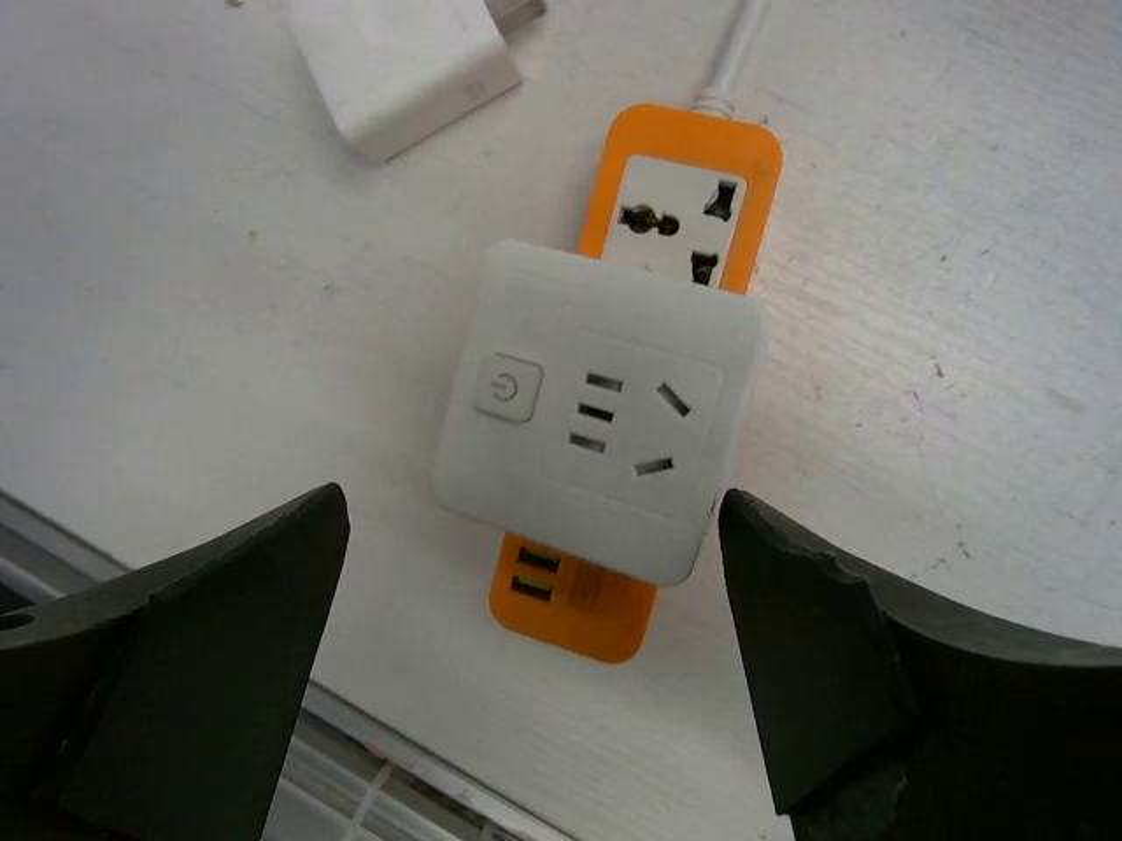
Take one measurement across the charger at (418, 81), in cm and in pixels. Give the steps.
Physical size ~ 6.1 cm
Edge pixels: (316, 81), (519, 81)
Size in the image = 519 - 316 = 203 px
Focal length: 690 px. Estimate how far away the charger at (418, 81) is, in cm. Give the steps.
Depth = focal length * physical size / size in the image = 690 * 6.1 / 203 = 20.7 cm
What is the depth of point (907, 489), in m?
0.216
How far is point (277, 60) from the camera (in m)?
0.236
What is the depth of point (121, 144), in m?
0.250
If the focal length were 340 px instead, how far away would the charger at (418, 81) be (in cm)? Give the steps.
Depth = focal length * physical size / size in the image = 340 * 6.1 / 203 = 10.2 cm
